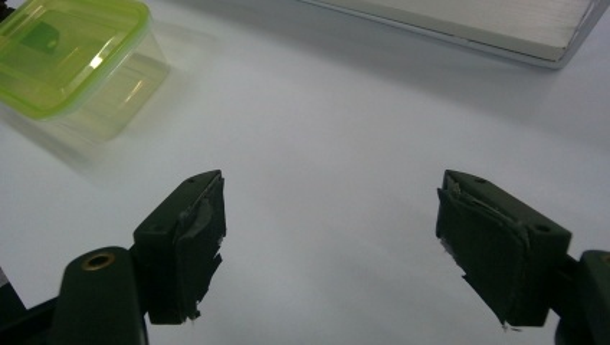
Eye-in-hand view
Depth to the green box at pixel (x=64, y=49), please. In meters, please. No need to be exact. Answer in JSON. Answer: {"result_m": 0.22}
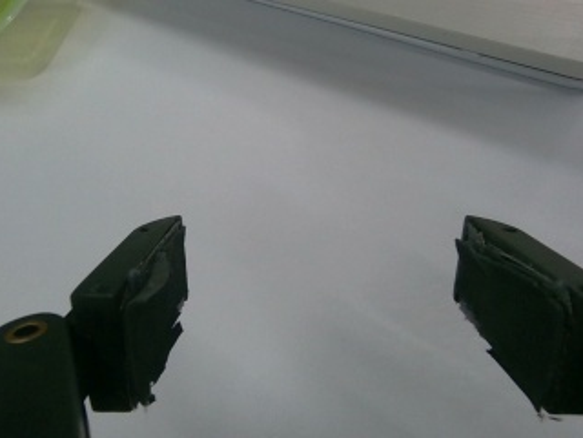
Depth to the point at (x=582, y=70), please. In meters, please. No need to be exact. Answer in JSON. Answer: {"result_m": 0.18}
